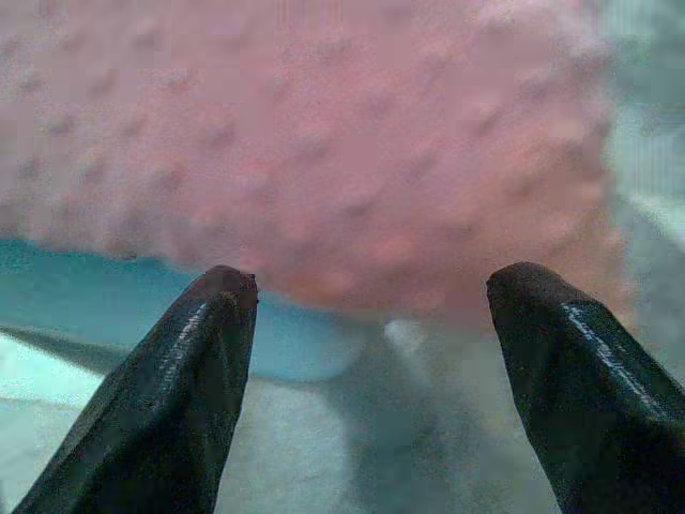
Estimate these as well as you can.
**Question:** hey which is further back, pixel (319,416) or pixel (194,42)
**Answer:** Pixel (319,416).

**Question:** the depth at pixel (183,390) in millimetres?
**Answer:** 60 mm.

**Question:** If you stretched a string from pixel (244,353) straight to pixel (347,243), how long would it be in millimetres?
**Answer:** 42 mm.

